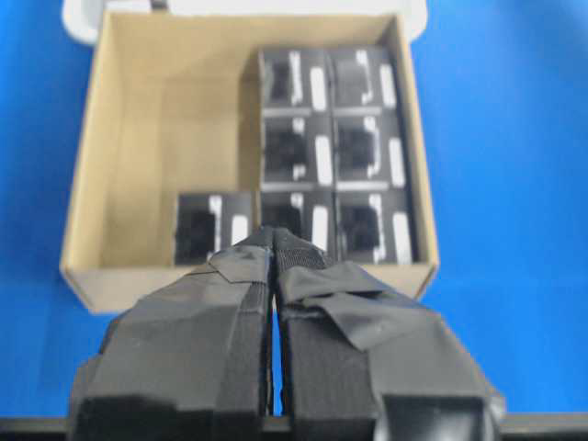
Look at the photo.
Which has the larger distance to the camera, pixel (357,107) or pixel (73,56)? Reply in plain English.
It would be pixel (73,56).
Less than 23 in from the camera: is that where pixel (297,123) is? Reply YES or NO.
YES
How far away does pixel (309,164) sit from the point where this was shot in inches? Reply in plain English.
15.9 in or so.
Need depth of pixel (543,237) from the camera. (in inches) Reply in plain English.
Roughly 17.1 in.
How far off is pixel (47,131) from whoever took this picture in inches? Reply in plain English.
That's 18.2 in.
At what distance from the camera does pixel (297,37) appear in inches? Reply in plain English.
Close to 18.0 in.
